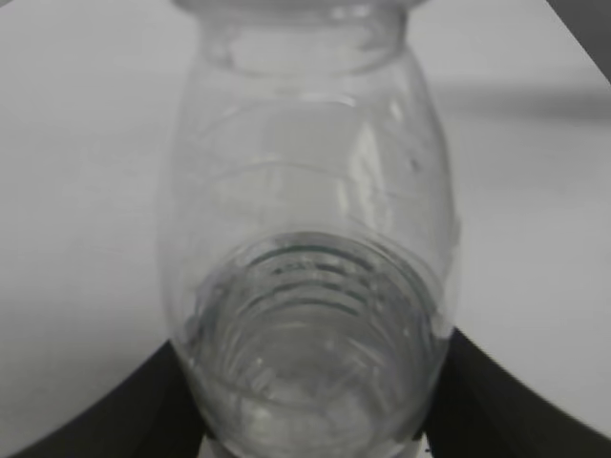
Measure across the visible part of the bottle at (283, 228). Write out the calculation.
Real size ≈ 15.6 cm
Endpoints: (158, 228), (457, 228)
Size in pixels = 457 - 158 = 299 px
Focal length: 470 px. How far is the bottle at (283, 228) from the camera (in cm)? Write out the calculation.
Distance from the camera = focal length × real size / size in pixels = 470 × 15.6 / 299 = 24.5 cm
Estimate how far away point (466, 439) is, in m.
0.087
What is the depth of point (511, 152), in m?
0.289
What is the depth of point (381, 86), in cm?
35.7
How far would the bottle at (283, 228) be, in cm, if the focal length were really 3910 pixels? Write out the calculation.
Distance from the camera = focal length × real size / size in pixels = 3910 × 15.6 / 299 = 204.0 cm
